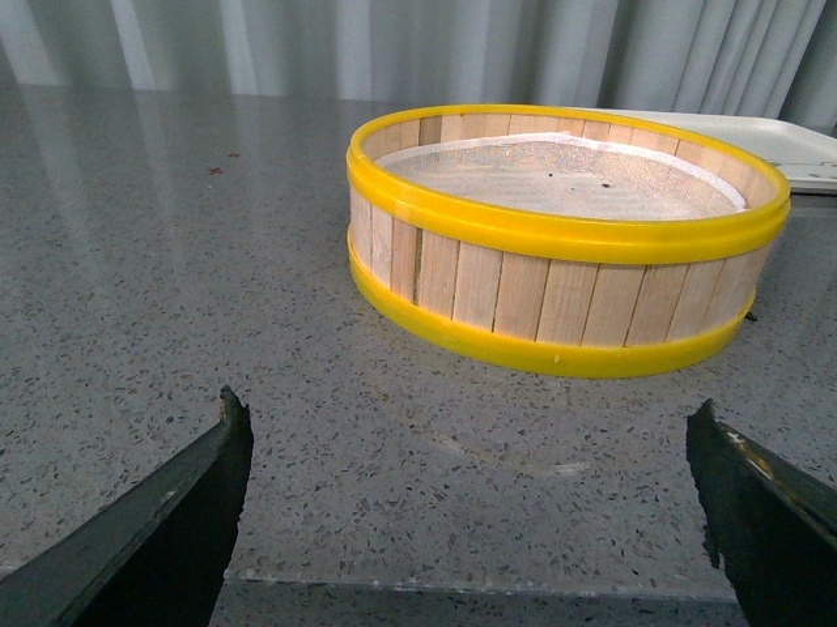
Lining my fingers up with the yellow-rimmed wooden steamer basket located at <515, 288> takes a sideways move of 0.03 m right.
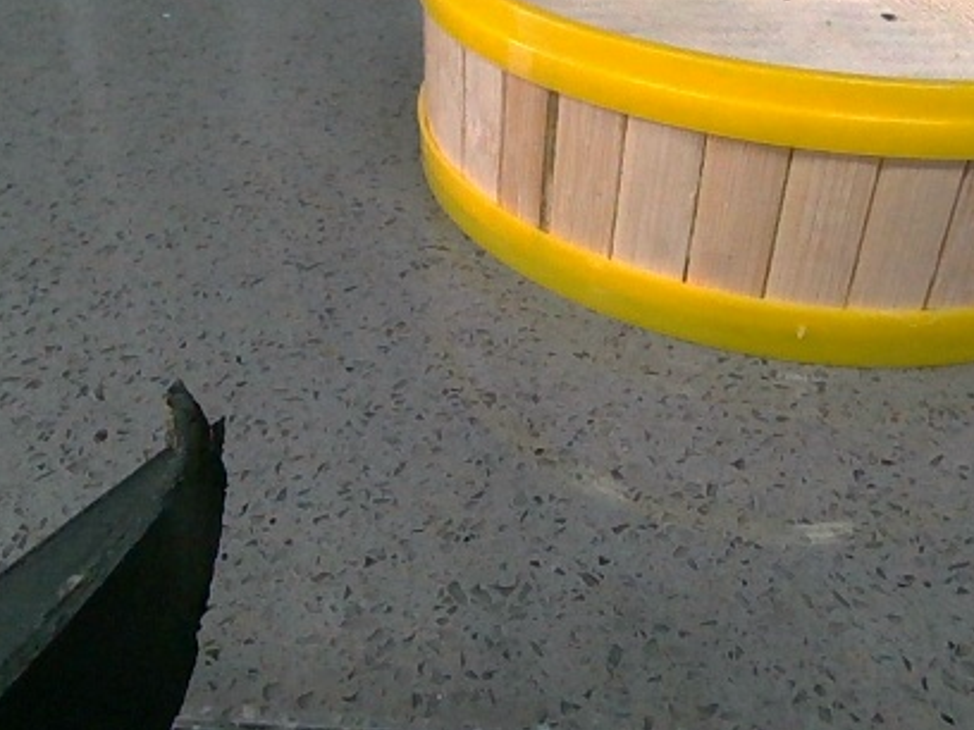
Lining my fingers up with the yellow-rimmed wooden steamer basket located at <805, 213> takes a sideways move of 0.05 m right.
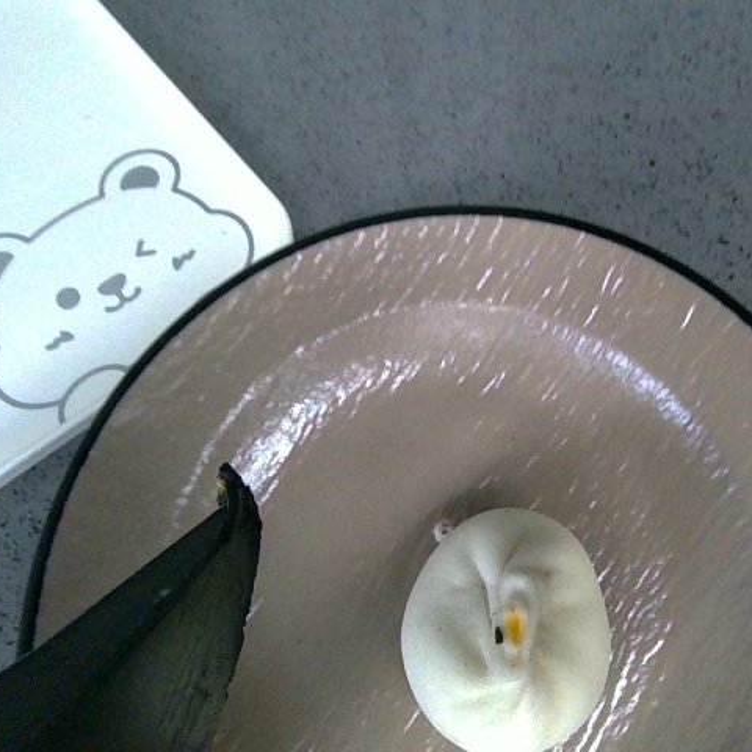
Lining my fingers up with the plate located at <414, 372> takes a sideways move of 0.02 m left.
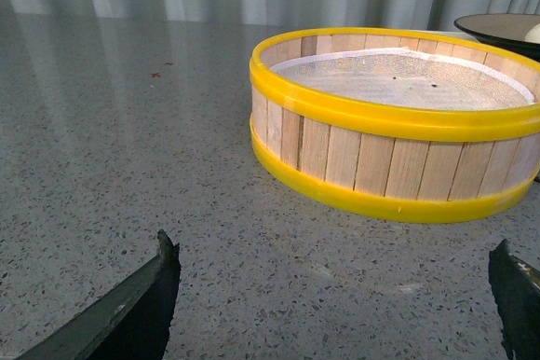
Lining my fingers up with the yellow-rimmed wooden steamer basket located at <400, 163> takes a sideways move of 0.05 m right.
